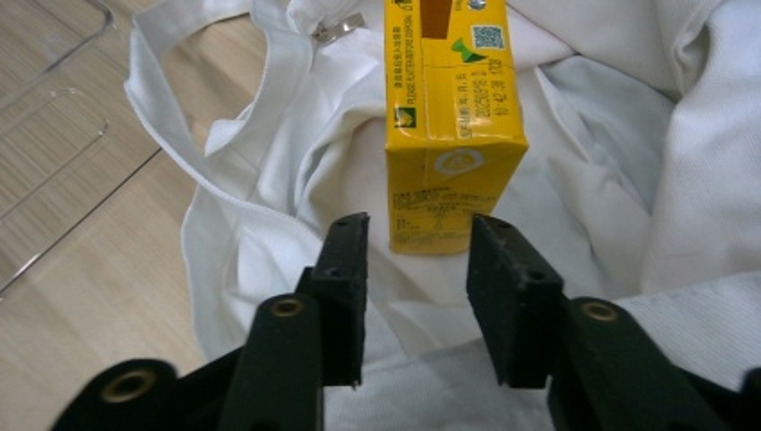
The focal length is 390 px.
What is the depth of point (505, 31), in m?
0.12
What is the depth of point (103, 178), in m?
0.23
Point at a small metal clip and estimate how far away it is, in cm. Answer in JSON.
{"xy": [325, 35], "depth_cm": 24.4}
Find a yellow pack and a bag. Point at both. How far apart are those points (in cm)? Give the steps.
Yellow pack: pixel (454, 146), depth ≈ 10.7 cm
Bag: pixel (630, 200), depth ≈ 18.9 cm
Difference across the image ≈ 10.2 cm
Depth difference = 18.9 - 10.7 = 8.2 cm
Total distance = √(difference across the image² + depth difference²) = √(10.2² + 8.2²) = 13.1 cm
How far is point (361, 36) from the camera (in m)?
0.24
